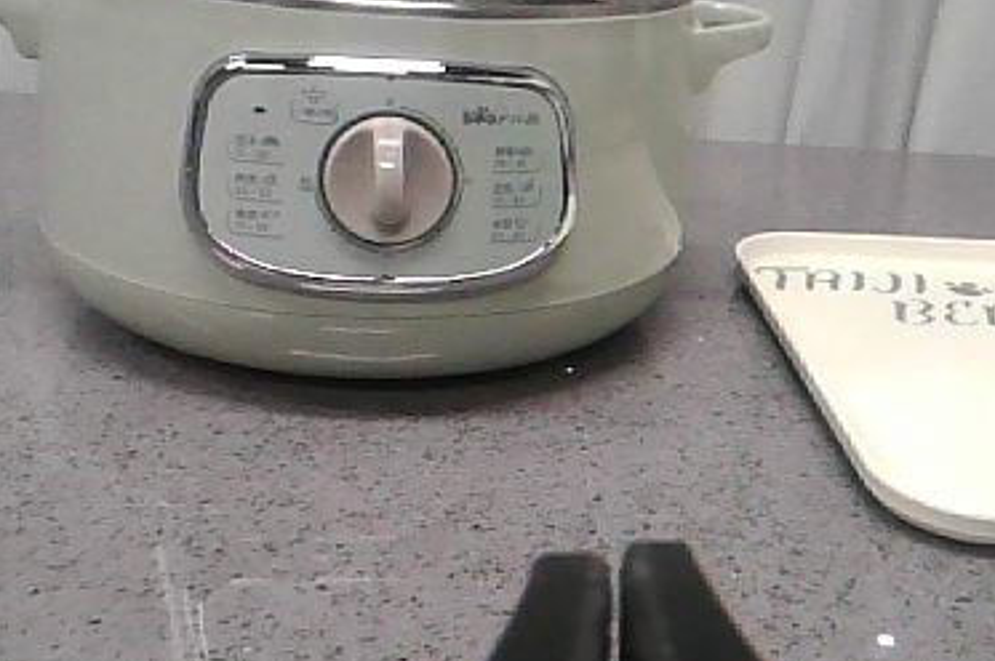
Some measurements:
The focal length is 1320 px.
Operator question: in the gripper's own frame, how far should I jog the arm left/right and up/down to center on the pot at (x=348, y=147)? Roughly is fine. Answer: Left: 7 cm, down: 3 cm
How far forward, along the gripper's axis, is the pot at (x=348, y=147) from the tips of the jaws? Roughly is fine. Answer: 28 cm
